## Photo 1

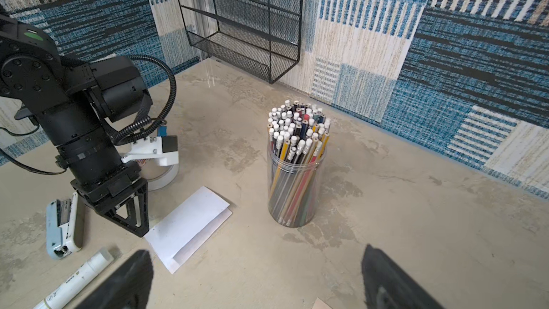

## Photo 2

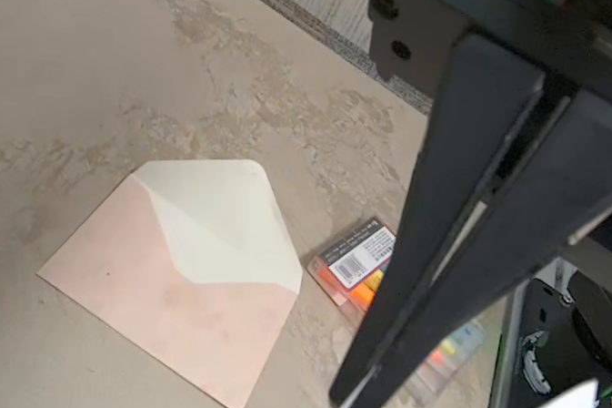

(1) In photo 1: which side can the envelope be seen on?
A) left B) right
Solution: A
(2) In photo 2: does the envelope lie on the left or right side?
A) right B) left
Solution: B
